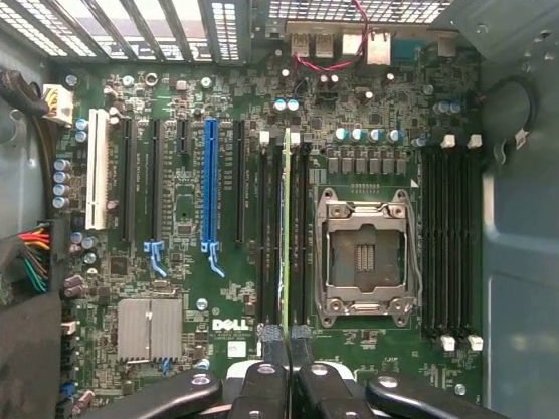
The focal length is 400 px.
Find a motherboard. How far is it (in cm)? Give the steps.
Position in the image: (239, 200)
Endpoints: (72, 228), (435, 223)
Size in the image = √((435 - 72)² + (228 - 223)²) = 363 px
True size ≈ 26.8 cm
Distance from the camera = focal length · true size / size in the image = 400 · 26.8 / 363 = 29.5 cm
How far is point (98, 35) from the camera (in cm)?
25.0
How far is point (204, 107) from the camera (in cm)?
29.7
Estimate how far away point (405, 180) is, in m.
0.301
